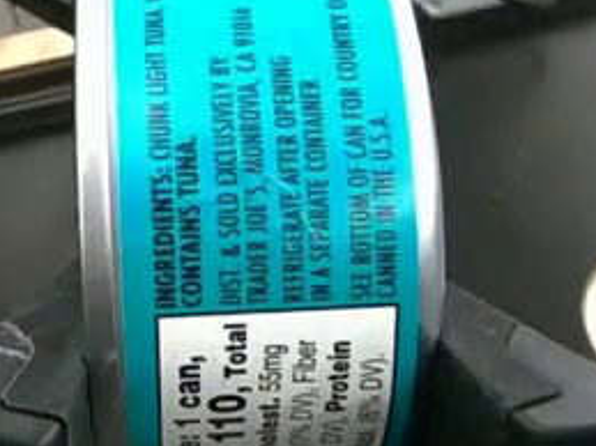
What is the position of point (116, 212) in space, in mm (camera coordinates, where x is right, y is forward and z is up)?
(-17, 67, 1)

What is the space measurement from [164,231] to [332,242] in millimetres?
15

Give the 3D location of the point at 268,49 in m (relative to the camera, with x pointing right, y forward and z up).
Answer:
(-0.003, 0.072, 0.017)

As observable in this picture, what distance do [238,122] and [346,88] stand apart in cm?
1.1

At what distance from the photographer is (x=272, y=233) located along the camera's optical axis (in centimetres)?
6.9

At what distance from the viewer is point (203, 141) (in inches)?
2.67

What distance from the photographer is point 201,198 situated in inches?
2.66

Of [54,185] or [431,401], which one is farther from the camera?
[54,185]

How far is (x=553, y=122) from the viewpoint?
0.415 meters

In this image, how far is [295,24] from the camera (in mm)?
73

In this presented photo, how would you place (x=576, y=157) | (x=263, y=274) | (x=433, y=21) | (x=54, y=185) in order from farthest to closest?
(x=433, y=21) > (x=54, y=185) > (x=576, y=157) > (x=263, y=274)

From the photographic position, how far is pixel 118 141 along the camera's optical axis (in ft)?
0.220

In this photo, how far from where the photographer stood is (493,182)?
0.383 m

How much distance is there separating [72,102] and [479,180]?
0.264 metres

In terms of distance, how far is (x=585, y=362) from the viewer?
0.074 metres

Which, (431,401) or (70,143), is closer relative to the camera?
(431,401)

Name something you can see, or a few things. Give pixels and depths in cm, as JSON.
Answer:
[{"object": "teal can", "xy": [249, 194], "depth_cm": 6.8}]

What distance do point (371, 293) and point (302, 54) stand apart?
0.023m
